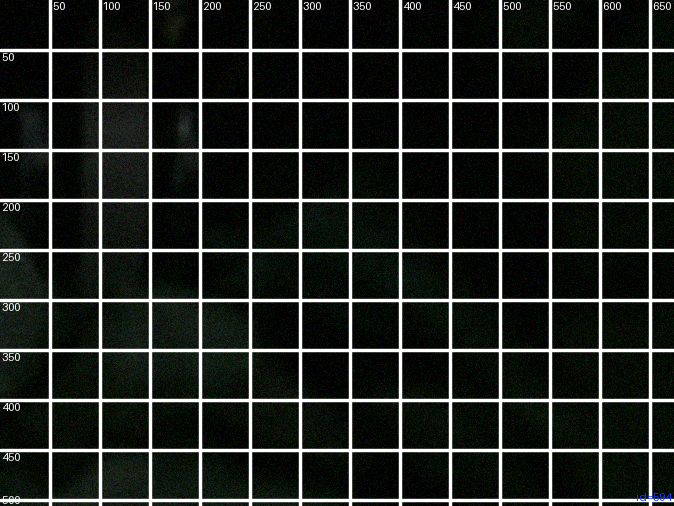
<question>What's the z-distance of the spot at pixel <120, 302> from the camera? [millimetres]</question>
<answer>The depth is 132 millimetres.</answer>
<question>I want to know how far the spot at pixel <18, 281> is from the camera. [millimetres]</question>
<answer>Close to 127 millimetres.</answer>
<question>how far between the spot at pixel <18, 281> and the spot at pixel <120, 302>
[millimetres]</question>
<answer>Straight line: 17 millimetres.</answer>
